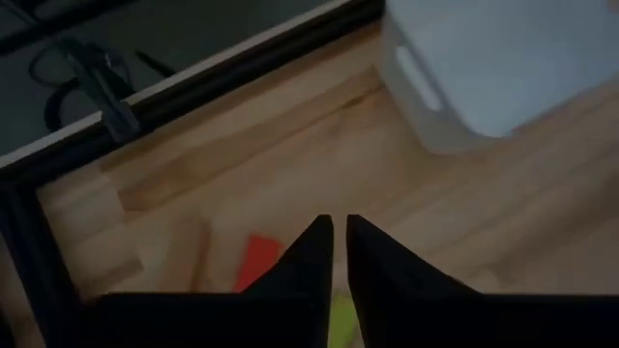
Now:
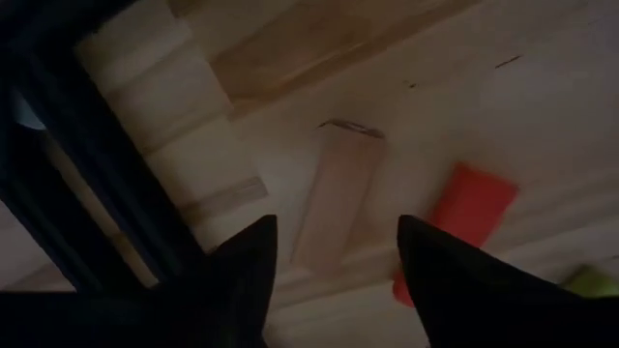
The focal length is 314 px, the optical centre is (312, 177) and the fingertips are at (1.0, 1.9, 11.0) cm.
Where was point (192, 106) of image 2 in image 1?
[103, 217]
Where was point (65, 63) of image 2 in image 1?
[28, 195]
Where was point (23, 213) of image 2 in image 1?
out of view
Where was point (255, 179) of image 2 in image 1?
[134, 260]
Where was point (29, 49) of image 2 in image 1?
[13, 189]
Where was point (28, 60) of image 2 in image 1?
[4, 194]
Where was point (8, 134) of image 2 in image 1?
out of view
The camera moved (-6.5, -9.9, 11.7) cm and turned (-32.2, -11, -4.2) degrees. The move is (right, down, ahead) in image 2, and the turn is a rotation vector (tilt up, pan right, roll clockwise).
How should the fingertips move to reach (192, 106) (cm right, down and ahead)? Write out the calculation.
Same point in image 1: (103, 217)
Lens distortion: small
Without the rotation = (103, 217) rotated by (32.2, 11, 4.2) degrees = (170, 22)
Shift in y = 22 - 106 = -84 px
Pixels from centre = 22 - 177 = -155 px
Depth = (focal length × move down - pixels from centre × move ahead) / shift = (314 × (-9.9) - (-155) × 11.7) / (-84) = (-3108.6 - (-1813.5)) / (-84) = -1295.1 / (-84) = 15.4 cm
Right of the camera = (x - centre x) × depth / focal length = (192 - 312) × 15.4 / 314 = -5.9 cm
Down from the camera = (y - centre y) × depth / focal length = (106 - 177) × 15.4 / 314 = -3.5 cm
From the fingertips = (right, down, depth) - fingertips = (-5.9, -3.5, 15.4) - (1.0, 1.9, 11.0) = (-6.9, -5.4, 4.4) cm
Between the fingers? no
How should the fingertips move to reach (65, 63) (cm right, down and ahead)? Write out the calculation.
Same point in image 1: (28, 195)
Lens distortion: small
Without the rotation = (28, 195) rotated by (32.2, 11, 4.2) degrees = (98, -5)
Shift in y = -5 - 63 = -68 px
Pixels from centre = -5 - 177 = -182 px
Depth = (focal length × move down - pixels from centre × move ahead) / shift = (314 × (-9.9) - (-182) × 11.7) / (-68) = (-3108.6 - (-2129.4)) / (-68) = -979.2 / (-68) = 14.4 cm
Right of the camera ≈ -11.5 cm
Down from the camera ≈ -5.3 cm
From the fingertips = (right, down, depth) - fingertips = (-11.5, -5.3, 14.4) - (1.0, 1.9, 11.0) = (-12.5, -7.2, 3.4) cm
Between the fingers? no
